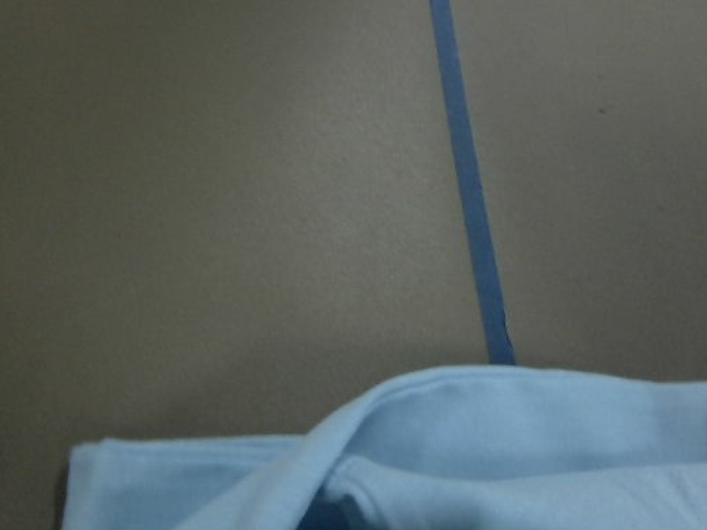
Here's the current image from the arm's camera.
Question: Which sits further from the lens, the spot at pixel 676,74 or the spot at pixel 506,147?
Answer: The spot at pixel 676,74.

Question: Distance between the spot at pixel 2,356 and the spot at pixel 676,74 please
Answer: About 319mm.

Question: From where this photo was taken, how far away is the spot at pixel 2,356?
Answer: About 175mm.

